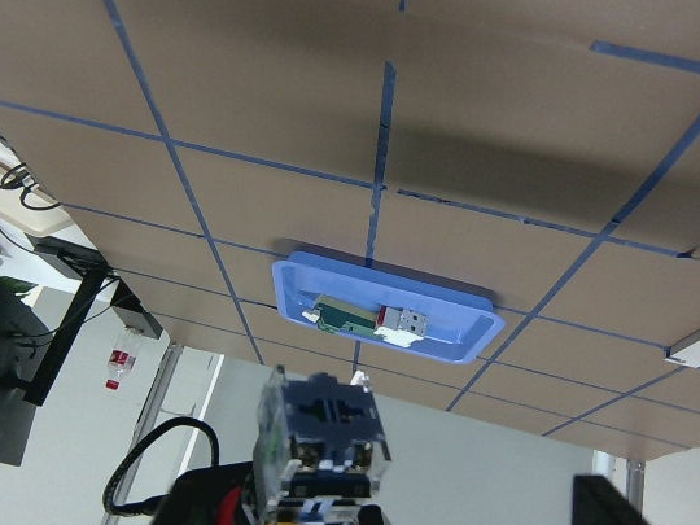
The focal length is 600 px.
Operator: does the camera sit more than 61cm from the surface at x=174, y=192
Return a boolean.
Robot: True
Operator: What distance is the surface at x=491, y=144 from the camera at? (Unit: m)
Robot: 0.536m.
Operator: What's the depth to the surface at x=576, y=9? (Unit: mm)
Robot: 396mm.
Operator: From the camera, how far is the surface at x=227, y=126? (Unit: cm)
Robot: 61.1cm.
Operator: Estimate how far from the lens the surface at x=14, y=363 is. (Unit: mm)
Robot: 1239mm.
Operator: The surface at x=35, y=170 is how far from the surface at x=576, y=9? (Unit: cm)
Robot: 71.3cm.
